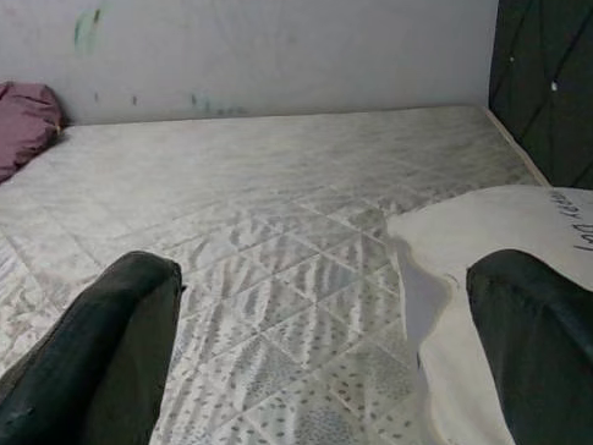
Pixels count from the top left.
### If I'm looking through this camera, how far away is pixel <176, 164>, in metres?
1.166 m

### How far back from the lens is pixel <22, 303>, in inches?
29.5 in

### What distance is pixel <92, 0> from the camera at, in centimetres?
134.9 cm

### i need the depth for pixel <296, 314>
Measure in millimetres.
677 mm

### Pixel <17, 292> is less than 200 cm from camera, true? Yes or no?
yes

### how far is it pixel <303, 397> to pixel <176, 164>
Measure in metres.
0.752 m

